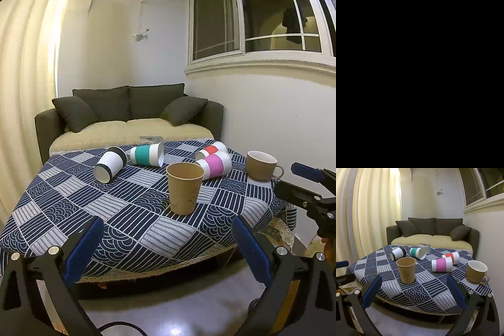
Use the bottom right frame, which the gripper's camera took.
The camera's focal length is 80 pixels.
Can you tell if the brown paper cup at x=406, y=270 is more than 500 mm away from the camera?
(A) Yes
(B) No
B
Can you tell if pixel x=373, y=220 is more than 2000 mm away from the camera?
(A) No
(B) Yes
A
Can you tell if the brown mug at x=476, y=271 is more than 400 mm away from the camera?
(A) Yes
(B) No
B
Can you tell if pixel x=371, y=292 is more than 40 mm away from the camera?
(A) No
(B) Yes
B
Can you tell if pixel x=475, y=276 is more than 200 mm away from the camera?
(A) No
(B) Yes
B
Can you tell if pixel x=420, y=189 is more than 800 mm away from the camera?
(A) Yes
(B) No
A
